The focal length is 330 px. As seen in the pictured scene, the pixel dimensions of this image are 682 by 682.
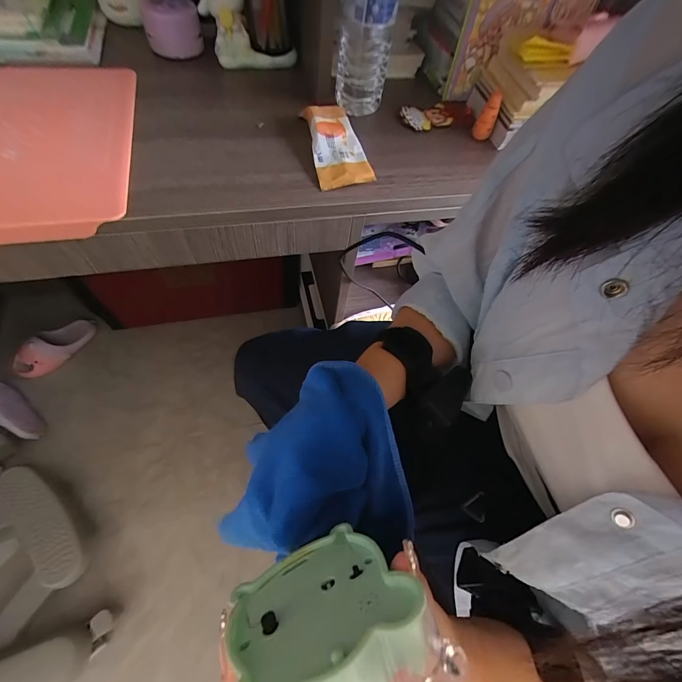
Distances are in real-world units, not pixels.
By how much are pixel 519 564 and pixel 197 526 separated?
0.861m

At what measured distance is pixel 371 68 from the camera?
1.565 ft

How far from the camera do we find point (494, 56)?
53.9cm

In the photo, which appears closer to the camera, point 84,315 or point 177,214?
point 177,214

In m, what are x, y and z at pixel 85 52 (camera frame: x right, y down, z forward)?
(-0.378, -0.427, 0.492)

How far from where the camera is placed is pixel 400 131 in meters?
0.518

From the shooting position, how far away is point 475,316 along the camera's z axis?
0.310 metres

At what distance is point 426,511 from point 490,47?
0.696m

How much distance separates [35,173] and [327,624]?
1.667ft

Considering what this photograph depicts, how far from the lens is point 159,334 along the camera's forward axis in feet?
3.546

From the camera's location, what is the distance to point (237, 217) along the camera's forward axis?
39.2cm

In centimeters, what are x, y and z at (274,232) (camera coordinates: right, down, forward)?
(-8.5, -13.9, 42.5)

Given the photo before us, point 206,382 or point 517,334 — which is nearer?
point 517,334

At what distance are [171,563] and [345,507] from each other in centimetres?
84.7

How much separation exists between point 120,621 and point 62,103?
38.91 inches

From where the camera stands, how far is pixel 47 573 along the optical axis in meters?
0.683

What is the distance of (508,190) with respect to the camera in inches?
10.10

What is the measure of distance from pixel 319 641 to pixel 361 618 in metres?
0.018

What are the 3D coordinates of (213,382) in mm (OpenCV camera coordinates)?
(-403, 130, 1048)

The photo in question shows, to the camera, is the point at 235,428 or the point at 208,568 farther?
the point at 235,428

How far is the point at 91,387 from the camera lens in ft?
3.245

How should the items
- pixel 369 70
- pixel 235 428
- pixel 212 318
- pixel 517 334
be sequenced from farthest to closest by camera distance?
pixel 212 318
pixel 235 428
pixel 369 70
pixel 517 334

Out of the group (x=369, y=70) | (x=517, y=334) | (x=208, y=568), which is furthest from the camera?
(x=208, y=568)
